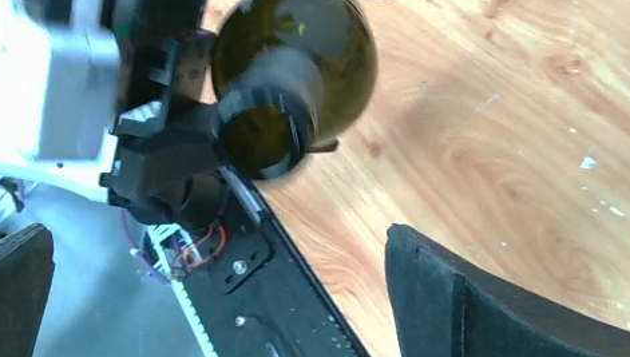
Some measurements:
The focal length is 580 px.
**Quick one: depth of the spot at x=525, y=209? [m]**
0.467 m

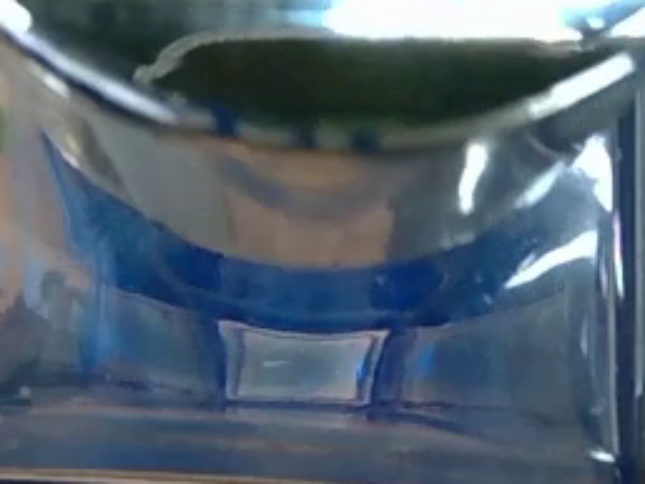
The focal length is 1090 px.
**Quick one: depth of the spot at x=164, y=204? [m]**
0.070 m

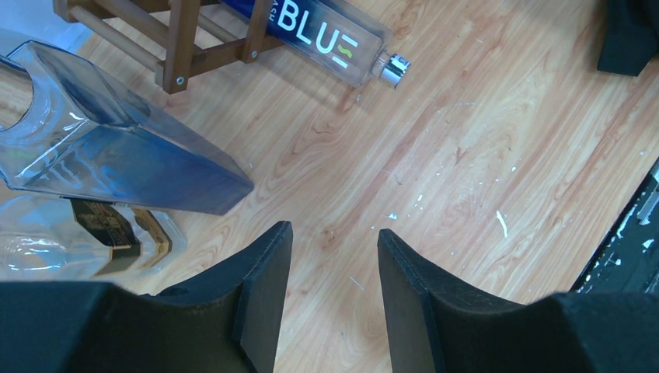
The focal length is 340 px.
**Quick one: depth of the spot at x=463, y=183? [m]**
0.423 m

